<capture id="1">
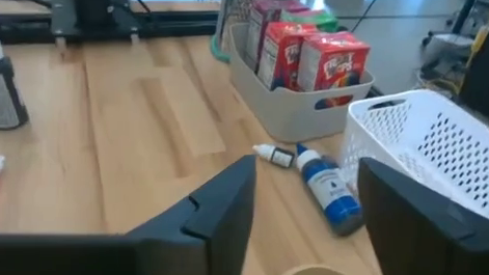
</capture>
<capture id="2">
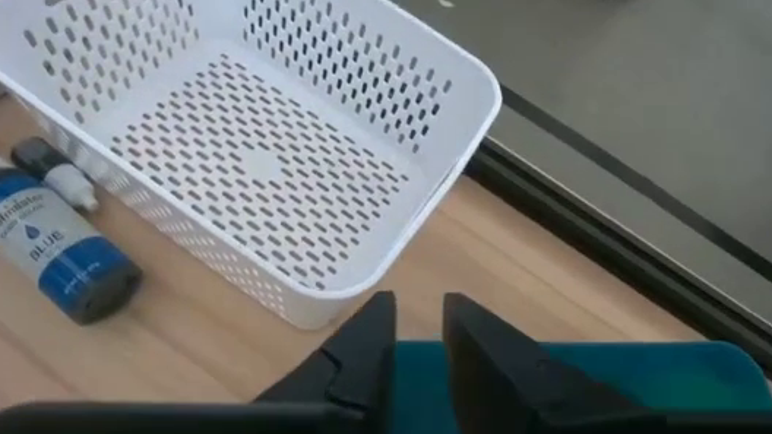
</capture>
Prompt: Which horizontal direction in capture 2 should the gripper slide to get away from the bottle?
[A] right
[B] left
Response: A

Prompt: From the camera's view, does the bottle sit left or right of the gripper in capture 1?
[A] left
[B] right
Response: B

